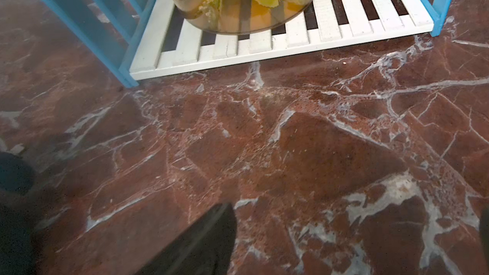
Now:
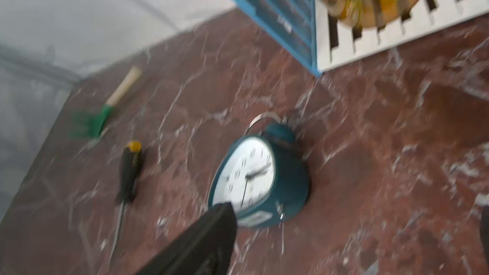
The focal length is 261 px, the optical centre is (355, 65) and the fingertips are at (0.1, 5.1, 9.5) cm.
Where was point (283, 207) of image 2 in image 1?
out of view
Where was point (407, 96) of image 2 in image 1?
[260, 127]
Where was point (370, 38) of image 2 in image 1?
[225, 45]
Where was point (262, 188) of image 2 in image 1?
out of view
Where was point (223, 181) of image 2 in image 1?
out of view
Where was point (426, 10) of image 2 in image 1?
[305, 27]
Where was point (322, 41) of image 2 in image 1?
[151, 40]
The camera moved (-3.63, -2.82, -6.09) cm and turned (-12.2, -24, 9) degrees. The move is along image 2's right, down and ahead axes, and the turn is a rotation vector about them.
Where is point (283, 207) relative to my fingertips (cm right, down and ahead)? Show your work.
In image 1: out of view, so can't triangulate
Depth ~ 25.2 cm
Right of the camera ~ -6.9 cm
Down from the camera ~ 12.8 cm
Offset = (right, down, depth) - fingertips = (-6.9, 12.8, 25.2) - (0.1, 5.1, 9.5) = (-7.0, 7.7, 15.7) cm
Between the fingers? no
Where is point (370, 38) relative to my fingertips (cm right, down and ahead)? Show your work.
In image 1: (225, 45)
Lens distortion: small
Without the rotation = (225, 45) rotated by (12.2, 24, -9) degrees = (336, 3)
Disparity in y = 3 - 38 = -35 px
Pixels from centre = 3 - 65 = -62 px
Depth = (focal length * move down - pixels from centre * move ahead) / disparity = (261 * (-2.82) - (-62) * (-6.09)) / (-35) = (-736.02 - 377.58) / (-35) = -1113.6 / (-35) = 31.8 cm
Right of the camera ~ 1.8 cm
Down from the camera ~ -3.1 cm
Offset = (right, down, depth) - fingertips = (1.8, -3.1, 31.8) - (0.1, 5.1, 9.5) = (1.7, -8.2, 22.3) cm
Between the fingers? no
